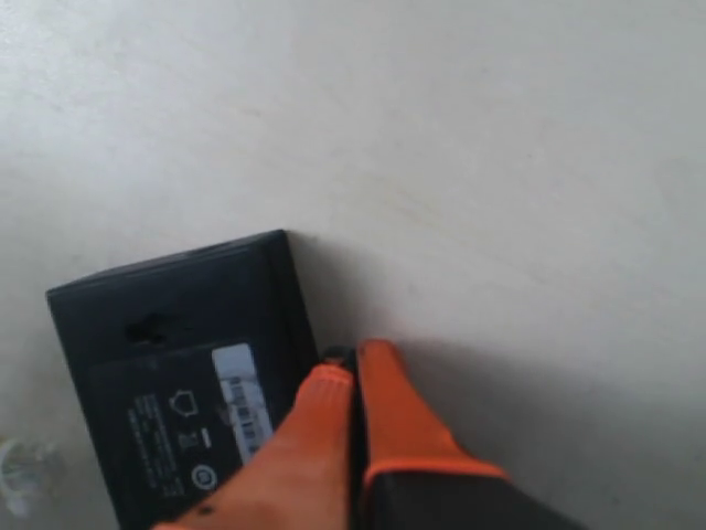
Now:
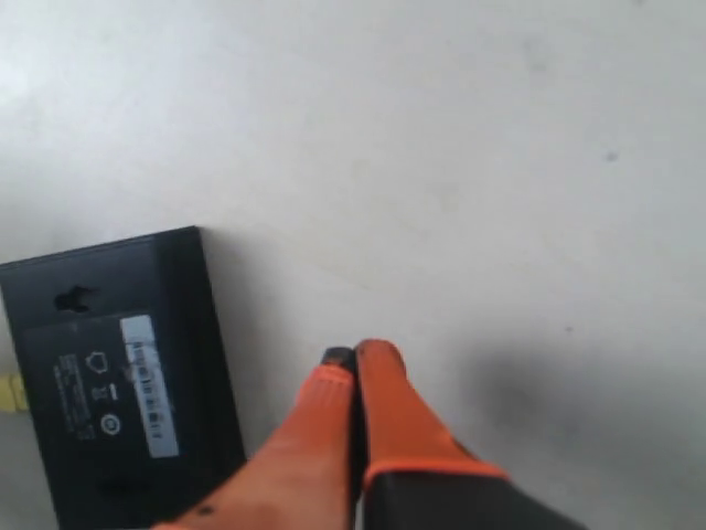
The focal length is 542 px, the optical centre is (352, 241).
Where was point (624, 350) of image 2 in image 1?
out of view
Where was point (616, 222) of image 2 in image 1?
out of view
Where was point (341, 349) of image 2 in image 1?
on the gripper
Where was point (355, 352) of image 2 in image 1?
on the gripper
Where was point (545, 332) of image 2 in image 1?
out of view
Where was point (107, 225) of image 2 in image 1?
[172, 231]
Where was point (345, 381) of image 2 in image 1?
on the gripper
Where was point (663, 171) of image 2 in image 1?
out of view
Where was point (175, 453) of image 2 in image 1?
hidden
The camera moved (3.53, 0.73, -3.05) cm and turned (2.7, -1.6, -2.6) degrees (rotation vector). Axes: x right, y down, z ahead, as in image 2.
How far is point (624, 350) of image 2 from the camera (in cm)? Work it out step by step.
Match in image 1: out of view, so can't triangulate
Estimated depth ≈ 14.5 cm
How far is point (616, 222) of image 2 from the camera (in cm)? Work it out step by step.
Match in image 1: out of view, so can't triangulate
Estimated depth ≈ 14.2 cm
